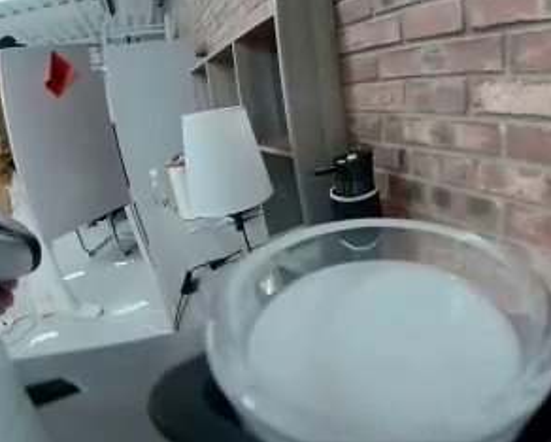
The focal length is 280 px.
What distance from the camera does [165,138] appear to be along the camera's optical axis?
159.3cm

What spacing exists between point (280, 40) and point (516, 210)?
1.592 feet

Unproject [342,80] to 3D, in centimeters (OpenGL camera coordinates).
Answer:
(12.7, 29.3, -54.0)

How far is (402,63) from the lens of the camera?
1.254 ft

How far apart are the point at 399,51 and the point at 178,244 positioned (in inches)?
32.60

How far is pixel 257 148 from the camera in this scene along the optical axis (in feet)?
1.71

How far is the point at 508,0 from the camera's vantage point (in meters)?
0.19

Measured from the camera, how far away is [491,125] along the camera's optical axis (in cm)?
28.5

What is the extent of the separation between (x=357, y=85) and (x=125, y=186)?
1.49 meters

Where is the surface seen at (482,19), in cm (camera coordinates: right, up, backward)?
(24.3, 25.3, -23.5)

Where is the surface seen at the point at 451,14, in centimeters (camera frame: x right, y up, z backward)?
(22.1, 28.1, -27.0)

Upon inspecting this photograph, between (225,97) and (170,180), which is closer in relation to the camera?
(225,97)

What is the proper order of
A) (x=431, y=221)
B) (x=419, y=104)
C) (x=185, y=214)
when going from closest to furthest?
(x=419, y=104) → (x=431, y=221) → (x=185, y=214)

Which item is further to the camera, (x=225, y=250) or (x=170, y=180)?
(x=170, y=180)

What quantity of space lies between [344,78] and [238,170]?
0.947 ft

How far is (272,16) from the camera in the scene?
0.46m

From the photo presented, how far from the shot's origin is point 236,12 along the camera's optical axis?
3.206 ft

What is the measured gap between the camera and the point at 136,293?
231.4cm

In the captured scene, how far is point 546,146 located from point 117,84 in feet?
5.78

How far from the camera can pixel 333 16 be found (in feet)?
1.58

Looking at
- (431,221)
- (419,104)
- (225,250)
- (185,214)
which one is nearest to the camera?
(419,104)

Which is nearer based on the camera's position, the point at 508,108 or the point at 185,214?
the point at 508,108

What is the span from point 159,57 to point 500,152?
1673 mm
